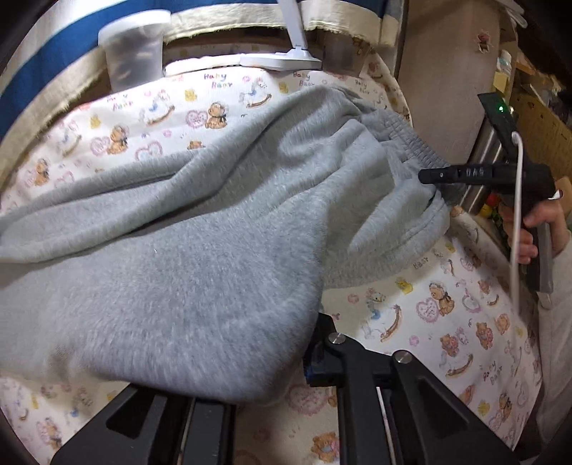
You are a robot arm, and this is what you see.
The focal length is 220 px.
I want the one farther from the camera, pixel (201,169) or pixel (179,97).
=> pixel (179,97)
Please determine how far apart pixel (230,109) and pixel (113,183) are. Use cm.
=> 17.3 cm
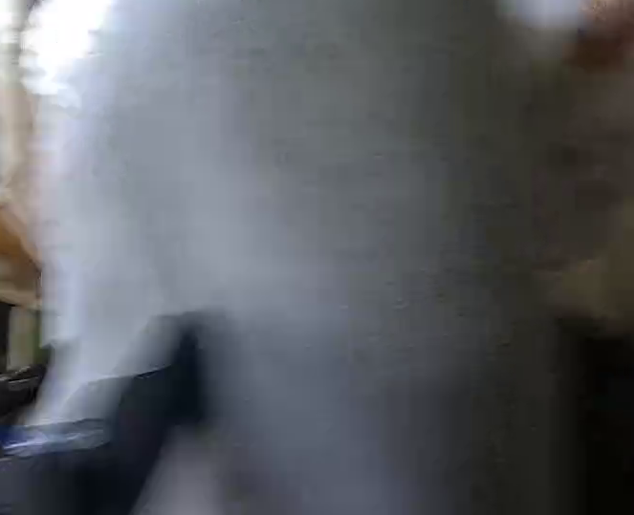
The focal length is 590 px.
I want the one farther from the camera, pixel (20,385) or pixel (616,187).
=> pixel (20,385)
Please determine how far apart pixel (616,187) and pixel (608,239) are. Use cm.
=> 1.4 cm
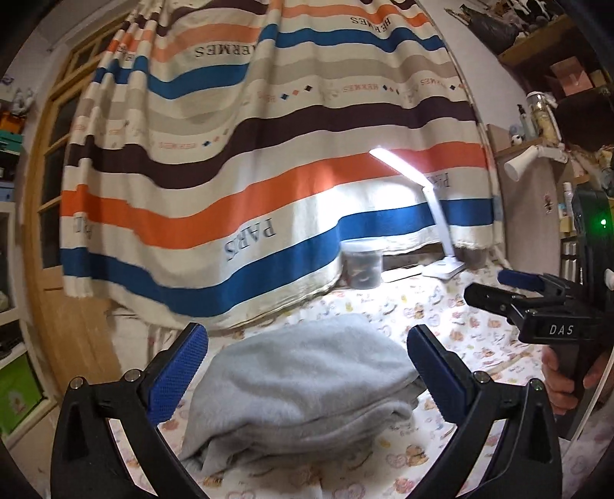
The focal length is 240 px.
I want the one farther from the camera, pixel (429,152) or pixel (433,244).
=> pixel (433,244)
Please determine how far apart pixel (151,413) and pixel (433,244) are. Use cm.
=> 72.2 cm
